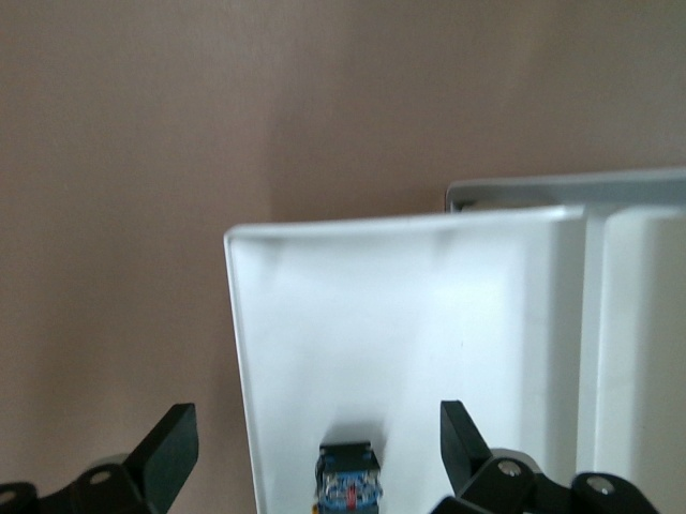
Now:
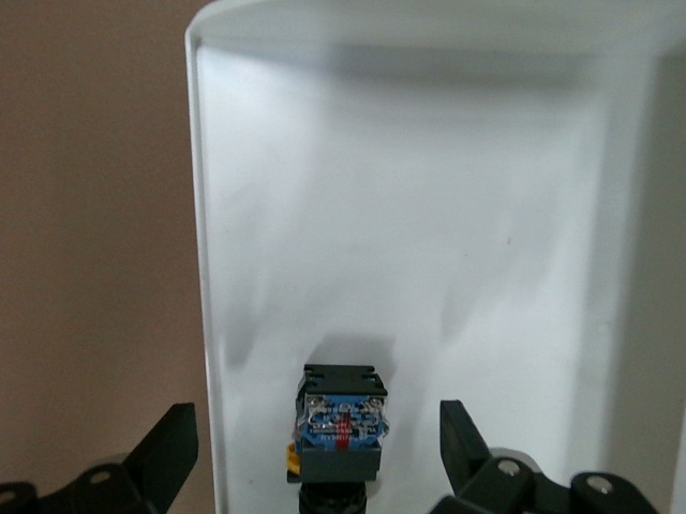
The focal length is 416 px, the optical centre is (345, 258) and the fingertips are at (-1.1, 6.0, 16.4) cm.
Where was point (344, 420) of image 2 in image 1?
[351, 489]
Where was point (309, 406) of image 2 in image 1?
[325, 480]
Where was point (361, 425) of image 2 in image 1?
[363, 492]
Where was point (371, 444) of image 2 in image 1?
[371, 504]
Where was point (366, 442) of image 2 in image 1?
[367, 503]
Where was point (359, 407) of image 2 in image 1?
[361, 479]
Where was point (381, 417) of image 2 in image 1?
[376, 484]
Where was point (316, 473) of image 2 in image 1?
out of view
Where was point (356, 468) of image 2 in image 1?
out of view
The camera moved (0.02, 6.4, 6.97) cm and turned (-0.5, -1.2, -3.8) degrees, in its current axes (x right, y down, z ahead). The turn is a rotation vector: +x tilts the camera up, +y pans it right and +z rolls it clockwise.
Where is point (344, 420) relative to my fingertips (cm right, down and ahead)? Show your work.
In image 1: (351, 489)
Lens distortion: small
Without the rotation = (351, 489) rotated by (0.5, 1.2, 3.8) degrees = (345, 484)
Shift in y = 484 − 420 = 64 px
Pixels from centre = 484 − 258 = 226 px
Depth = (focal length × move down − pixels from centre × move ahead) ÷ shift = (416 × 6.4 − 226 × 6.97) ÷ 64 = (2662.4 − 1575.22) ÷ 64 = 1087.18 ÷ 64 = 17.0 cm
Right of the camera = (x − centre x) × depth ÷ focal length = (344 − 345) × 17.0 ÷ 416 = 0.0 cm
Down from the camera = (y − centre y) × depth ÷ focal length = (420 − 258) × 17.0 ÷ 416 = 6.6 cm
Offset = (right, down, depth) − fingertips = (0.0, 6.6, 17.0) − (-1.1, 6.0, 16.4) = (1.1, 0.6, 0.6) cm
Between the fingers? yes
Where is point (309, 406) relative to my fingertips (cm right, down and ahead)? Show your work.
In image 1: (325, 480)
Lens distortion: small
Without the rotation = (325, 480) rotated by (0.5, 1.2, 3.8) degrees = (319, 474)
Shift in y = 474 − 406 = 68 px
Pixels from centre = 474 − 258 = 216 px
Depth = (focal length × move down − pixels from centre × move ahead) ÷ shift = (416 × 6.4 − 216 × 6.97) ÷ 68 = (2662.4 − 1505.52) ÷ 68 = 1156.88 ÷ 68 = 17.0 cm
Right of the camera = (x − centre x) × depth ÷ focal length = (309 − 345) × 17.0 ÷ 416 = -1.5 cm
Down from the camera = (y − centre y) × depth ÷ focal length = (406 − 258) × 17.0 ÷ 416 = 6.0 cm
Offset = (right, down, depth) − fingertips = (-1.5, 6.0, 17.0) − (-1.1, 6.0, 16.4) = (-0.4, 0.0, 0.6) cm
Between the fingers? maybe
